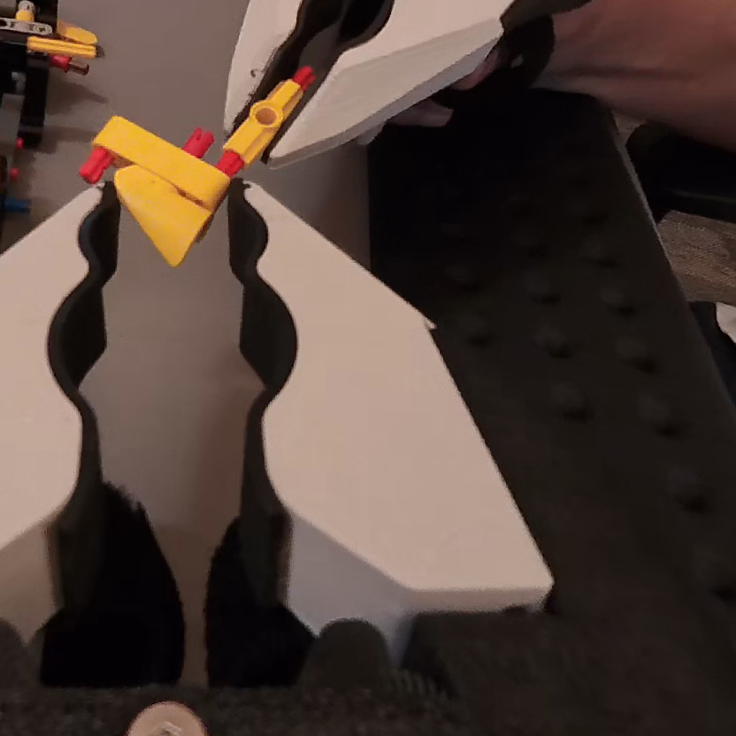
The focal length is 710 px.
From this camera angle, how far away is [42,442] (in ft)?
0.241

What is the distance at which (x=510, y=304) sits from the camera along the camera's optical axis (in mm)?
240

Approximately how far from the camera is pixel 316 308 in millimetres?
100

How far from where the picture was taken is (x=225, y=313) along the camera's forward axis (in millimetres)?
227

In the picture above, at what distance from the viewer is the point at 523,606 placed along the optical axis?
0.239 feet

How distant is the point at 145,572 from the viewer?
173mm

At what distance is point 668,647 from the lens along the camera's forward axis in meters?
0.073

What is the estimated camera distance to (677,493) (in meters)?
0.213

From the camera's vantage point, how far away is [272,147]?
15.2 cm

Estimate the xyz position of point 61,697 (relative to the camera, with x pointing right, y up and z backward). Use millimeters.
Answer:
(-23, -24, -53)
